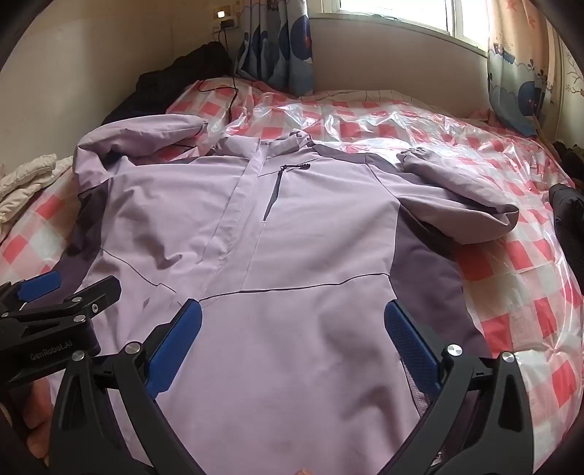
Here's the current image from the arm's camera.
depth of pixel (x=142, y=314)
172mm

How much distance separates the camera from pixel (x=211, y=405)?
117mm

Looking at this photo, would you say pixel (x=392, y=189) is nearer to the camera than pixel (x=333, y=363)?
no

How far into the scene is pixel (x=182, y=300), counting from the camera?
190mm

Is pixel (x=372, y=173) farther from the camera than pixel (x=263, y=268), or is it the other way around?
pixel (x=372, y=173)

